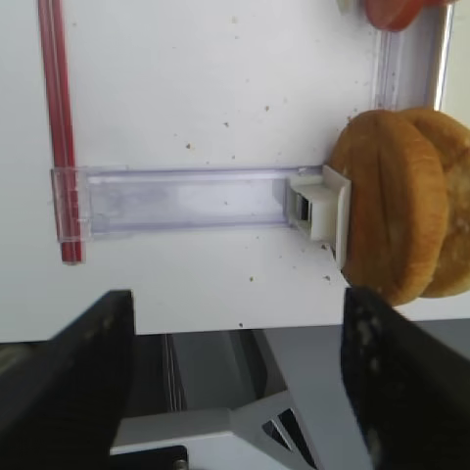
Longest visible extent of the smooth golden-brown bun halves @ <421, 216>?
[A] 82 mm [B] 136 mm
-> [A]
